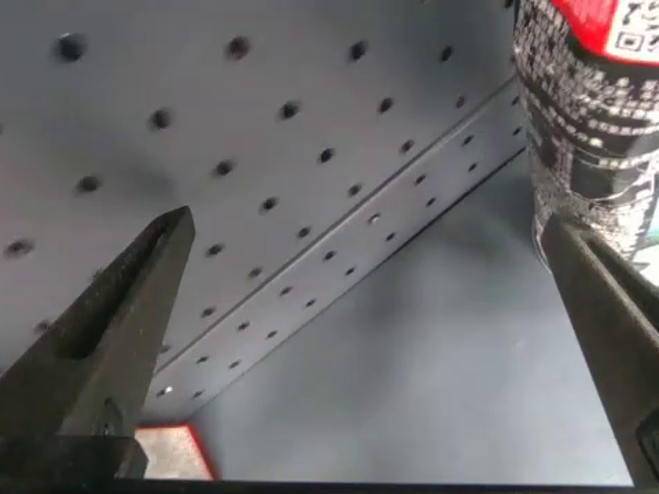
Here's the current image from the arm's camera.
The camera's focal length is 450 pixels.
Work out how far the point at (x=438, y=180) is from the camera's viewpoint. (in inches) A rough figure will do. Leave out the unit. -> 7
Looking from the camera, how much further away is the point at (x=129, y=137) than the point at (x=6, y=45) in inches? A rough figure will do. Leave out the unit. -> 1
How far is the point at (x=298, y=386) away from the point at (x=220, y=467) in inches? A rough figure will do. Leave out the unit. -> 2
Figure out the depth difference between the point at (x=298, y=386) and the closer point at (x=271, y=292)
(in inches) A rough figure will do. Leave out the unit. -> 1
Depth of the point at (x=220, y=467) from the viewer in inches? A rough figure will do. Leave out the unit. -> 8
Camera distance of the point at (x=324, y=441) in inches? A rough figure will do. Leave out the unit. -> 8
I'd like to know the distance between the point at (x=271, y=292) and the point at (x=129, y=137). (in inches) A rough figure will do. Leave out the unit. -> 4
